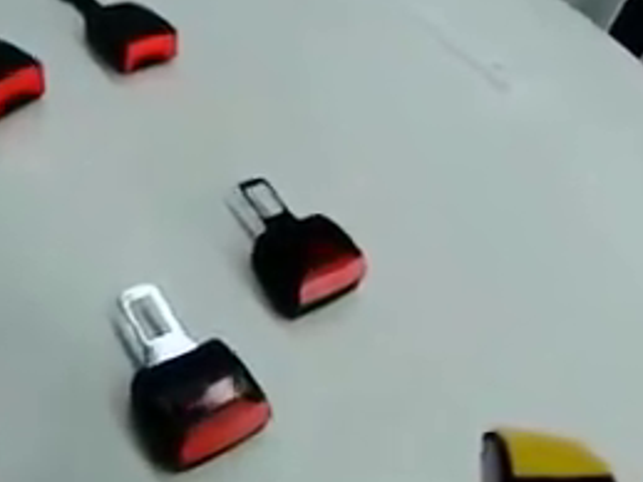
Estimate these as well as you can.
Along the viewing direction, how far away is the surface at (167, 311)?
24.9 centimeters

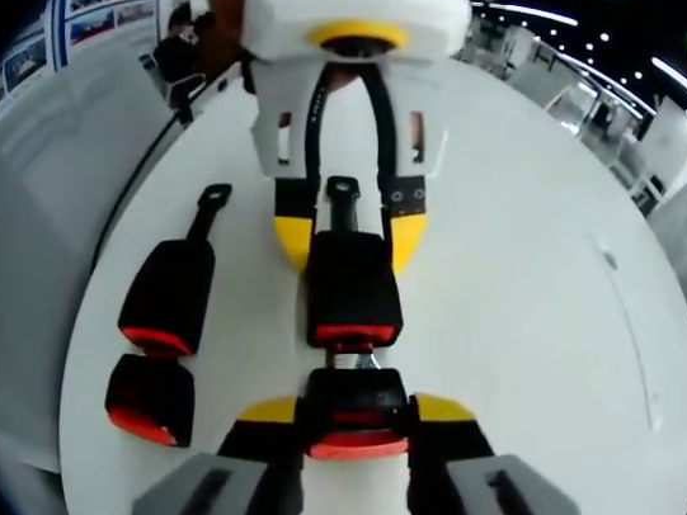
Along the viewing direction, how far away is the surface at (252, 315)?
15.9 centimeters

